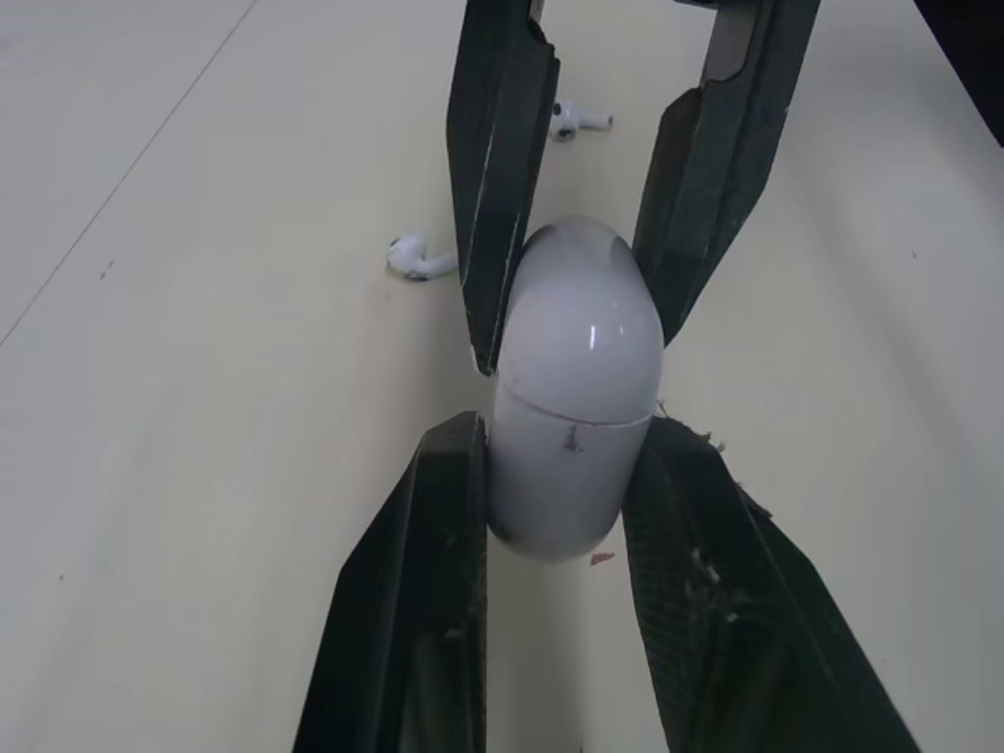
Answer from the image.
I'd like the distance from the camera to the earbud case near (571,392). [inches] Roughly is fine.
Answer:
3 inches.
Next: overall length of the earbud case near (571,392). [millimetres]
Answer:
52 millimetres.
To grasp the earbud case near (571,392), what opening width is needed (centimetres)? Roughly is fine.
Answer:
2 centimetres.
